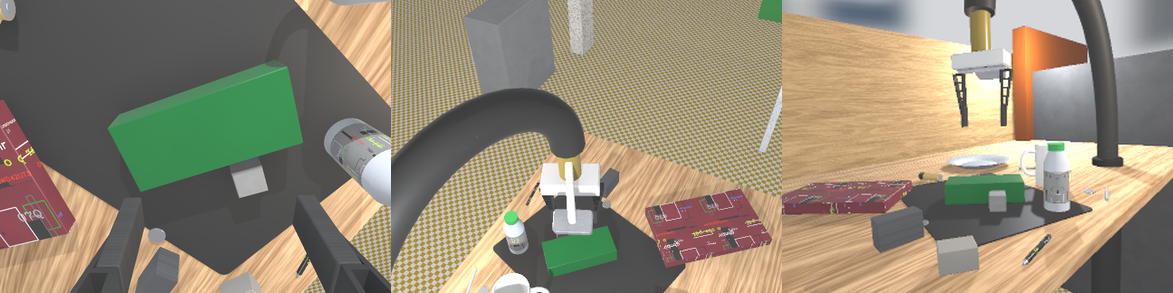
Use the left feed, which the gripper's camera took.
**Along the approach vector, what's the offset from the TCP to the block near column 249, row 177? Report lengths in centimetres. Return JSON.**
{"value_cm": 12.1}

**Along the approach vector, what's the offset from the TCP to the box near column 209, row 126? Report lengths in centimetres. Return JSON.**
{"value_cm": 11.0}

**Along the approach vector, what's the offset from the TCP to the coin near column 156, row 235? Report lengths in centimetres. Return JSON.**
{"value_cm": 15.2}

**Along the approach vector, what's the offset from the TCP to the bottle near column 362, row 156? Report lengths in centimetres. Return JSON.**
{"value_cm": 8.9}

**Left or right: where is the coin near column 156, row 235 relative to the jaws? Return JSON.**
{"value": "left"}

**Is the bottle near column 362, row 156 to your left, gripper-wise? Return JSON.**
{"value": false}

